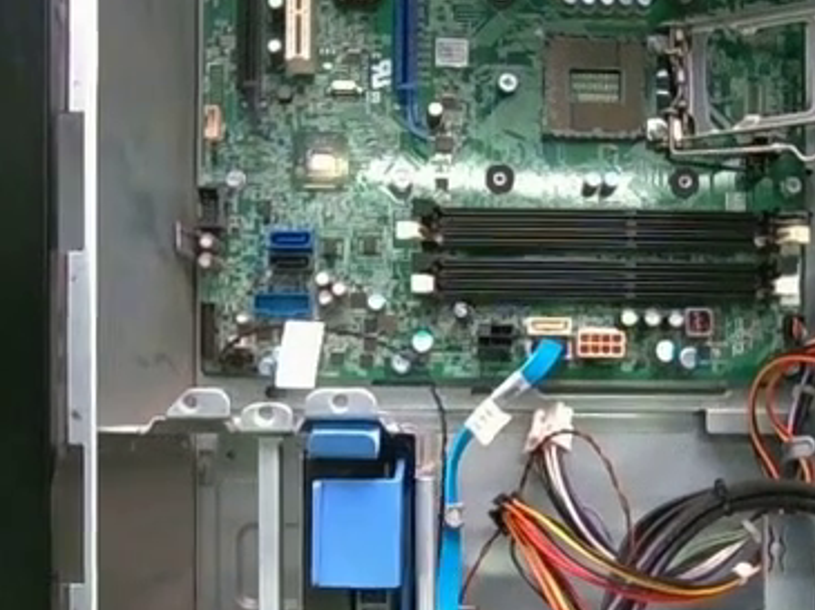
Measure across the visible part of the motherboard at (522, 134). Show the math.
Real size ≈ 23.3 cm
Endpoints: (199, 130), (784, 139)
Apparent size = √((784 − 199)² + (139 − 130)²) = 585 px
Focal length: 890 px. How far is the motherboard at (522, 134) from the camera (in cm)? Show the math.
Distance = focal length × real size ÷ apparent size = 890 × 23.3 ÷ 585 = 35.4 cm
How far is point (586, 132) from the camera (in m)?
0.355
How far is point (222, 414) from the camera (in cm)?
21.2
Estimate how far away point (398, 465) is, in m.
0.223
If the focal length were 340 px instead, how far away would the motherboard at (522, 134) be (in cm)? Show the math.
Distance = focal length × real size ÷ apparent size = 340 × 23.3 ÷ 585 = 13.5 cm
